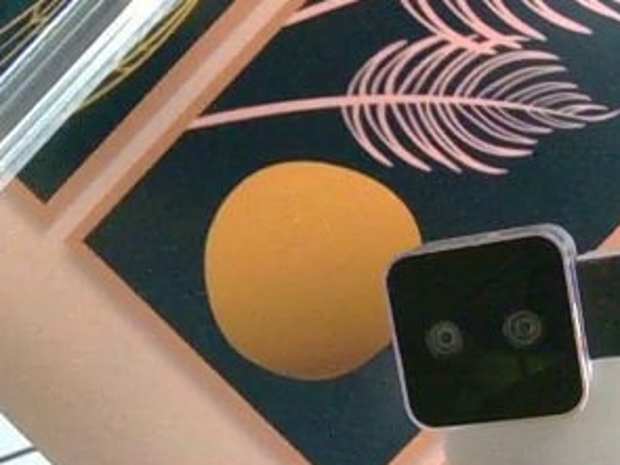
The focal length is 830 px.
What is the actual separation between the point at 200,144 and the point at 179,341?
0.532 ft

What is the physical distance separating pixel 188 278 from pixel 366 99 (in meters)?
0.206

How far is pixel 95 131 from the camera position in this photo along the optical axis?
723 mm

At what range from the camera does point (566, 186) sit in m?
0.651

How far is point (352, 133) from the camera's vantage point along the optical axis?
68.6 cm

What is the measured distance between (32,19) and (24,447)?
31.7cm

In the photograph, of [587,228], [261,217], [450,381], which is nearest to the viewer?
[450,381]

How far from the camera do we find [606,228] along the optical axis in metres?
0.643

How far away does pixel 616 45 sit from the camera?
65.1 centimetres

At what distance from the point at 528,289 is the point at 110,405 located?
57.9 cm

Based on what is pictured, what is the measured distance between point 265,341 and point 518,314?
0.516m

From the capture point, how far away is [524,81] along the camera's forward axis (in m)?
0.663

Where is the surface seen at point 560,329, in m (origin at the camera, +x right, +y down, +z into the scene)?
(0.056, 0.021, 0.178)

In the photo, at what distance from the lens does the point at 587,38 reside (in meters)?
0.656

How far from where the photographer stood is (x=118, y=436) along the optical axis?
700 mm

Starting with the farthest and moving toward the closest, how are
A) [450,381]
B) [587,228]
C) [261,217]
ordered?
[261,217], [587,228], [450,381]

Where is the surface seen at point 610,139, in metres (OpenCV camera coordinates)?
(0.240, -0.075, 0.647)

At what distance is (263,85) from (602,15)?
10.95 inches

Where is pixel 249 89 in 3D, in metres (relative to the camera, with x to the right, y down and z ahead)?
(-0.047, -0.115, 0.703)

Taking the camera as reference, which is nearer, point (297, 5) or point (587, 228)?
point (587, 228)

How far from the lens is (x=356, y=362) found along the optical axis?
672mm

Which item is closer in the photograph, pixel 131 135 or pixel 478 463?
pixel 478 463

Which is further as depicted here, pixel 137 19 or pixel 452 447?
pixel 137 19
